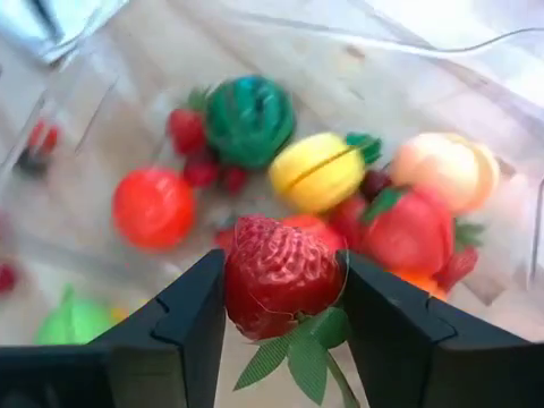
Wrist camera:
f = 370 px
Of the two, pixel (71,44) and pixel (329,215), which is closest to the camera? Answer in a sentence.
Of pixel (329,215) and pixel (71,44), the one nearer the lens is pixel (329,215).
Of the two, pixel (449,231) and pixel (428,58), which is closest to the camera? Answer in a sentence.
Of pixel (428,58) and pixel (449,231), the one nearer the lens is pixel (449,231).
Of the two, pixel (422,73) and pixel (154,192), which is closest to the camera? Answer in a sentence.
Of pixel (154,192) and pixel (422,73), the one nearer the lens is pixel (154,192).
Any idea how far pixel (71,44) is from pixel (422,73)? Answer in a sentence.
The estimated distance from pixel (422,73) to pixel (71,44) is 310 millimeters.
Camera distance of pixel (360,231)? Answer in a sentence.
From the lens, pixel (360,231) is about 213 millimeters away.
Pixel (360,231) from pixel (449,231), distance? Answer in a sentence.
The distance from pixel (360,231) to pixel (449,231) is 45 millimeters.
